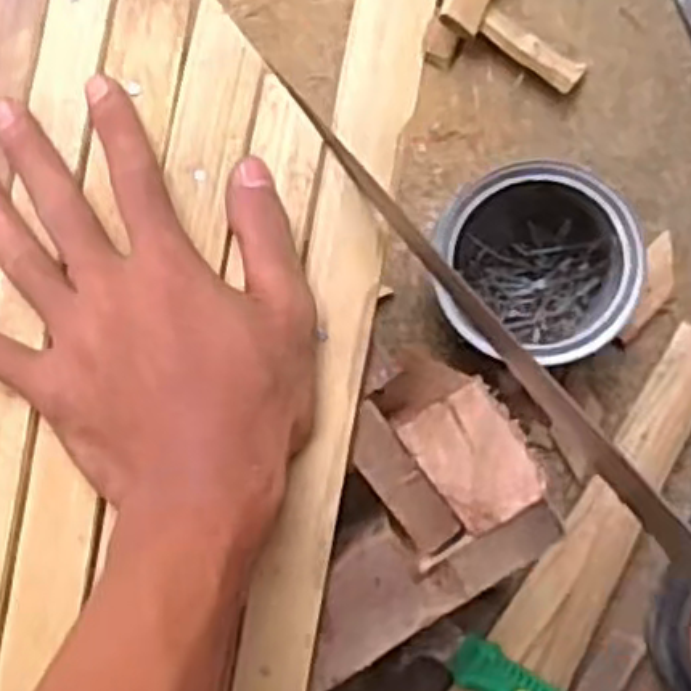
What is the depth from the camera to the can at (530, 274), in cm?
60.5
